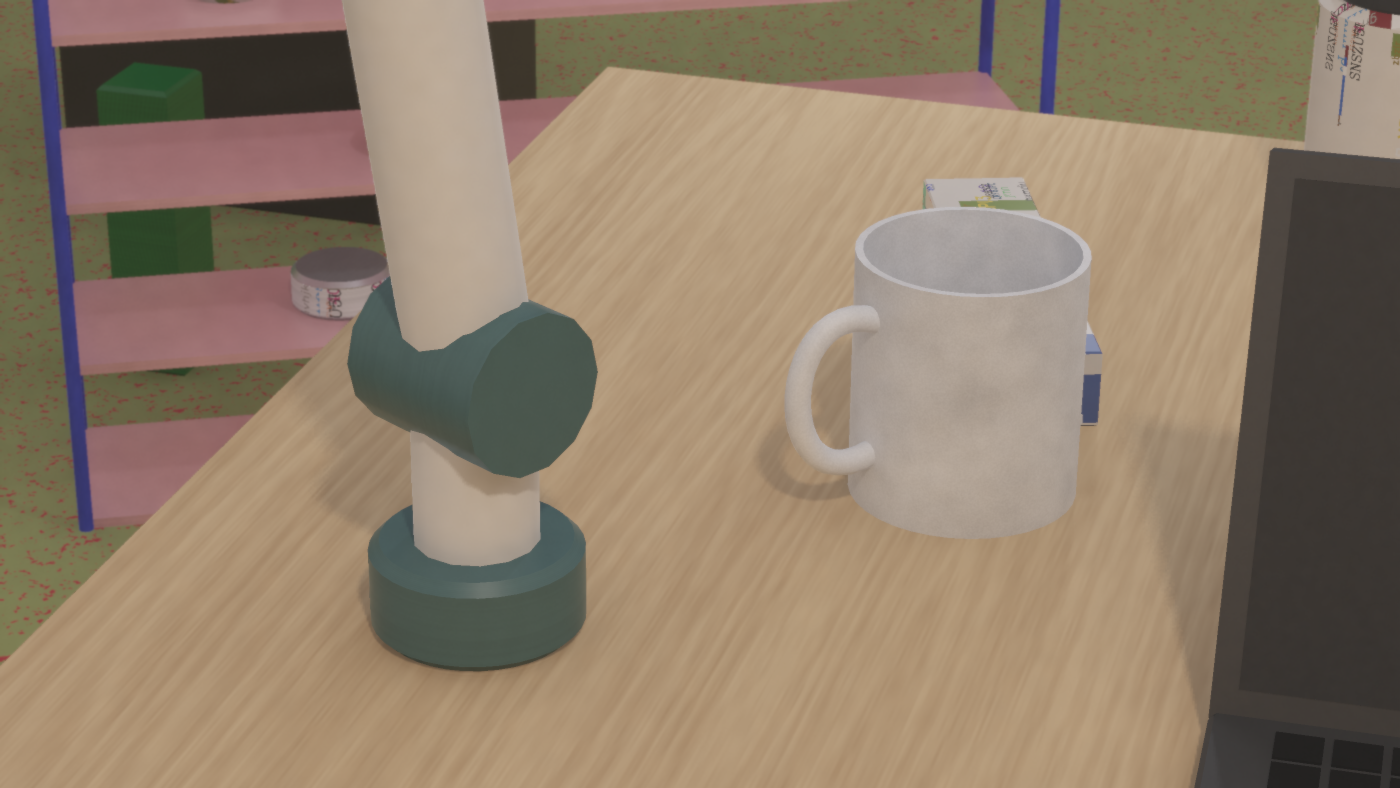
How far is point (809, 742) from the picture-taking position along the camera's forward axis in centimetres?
102.5

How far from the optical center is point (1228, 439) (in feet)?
4.057

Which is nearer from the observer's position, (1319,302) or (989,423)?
(1319,302)

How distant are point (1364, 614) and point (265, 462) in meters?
0.443

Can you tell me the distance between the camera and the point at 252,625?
109.4 centimetres

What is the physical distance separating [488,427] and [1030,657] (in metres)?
0.211

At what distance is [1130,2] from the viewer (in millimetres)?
3828

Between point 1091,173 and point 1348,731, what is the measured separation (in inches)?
21.34

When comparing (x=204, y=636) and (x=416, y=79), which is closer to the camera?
(x=416, y=79)

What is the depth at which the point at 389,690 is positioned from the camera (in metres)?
1.053

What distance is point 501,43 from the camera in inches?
130.47

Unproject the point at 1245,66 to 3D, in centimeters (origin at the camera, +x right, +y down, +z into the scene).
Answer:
(64.3, -38.6, 361.0)

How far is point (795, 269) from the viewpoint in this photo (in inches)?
54.85

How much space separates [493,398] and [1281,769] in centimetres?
28.4

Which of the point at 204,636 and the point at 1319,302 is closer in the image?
the point at 1319,302

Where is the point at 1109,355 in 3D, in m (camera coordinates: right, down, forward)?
(0.175, -0.016, 1.310)

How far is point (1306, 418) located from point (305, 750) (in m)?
0.348

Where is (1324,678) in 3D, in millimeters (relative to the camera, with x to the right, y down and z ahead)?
(206, 94, 1011)

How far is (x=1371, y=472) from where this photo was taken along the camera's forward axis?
1.000 metres

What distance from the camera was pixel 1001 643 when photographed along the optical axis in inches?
42.75

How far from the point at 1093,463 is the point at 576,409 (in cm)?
25.9
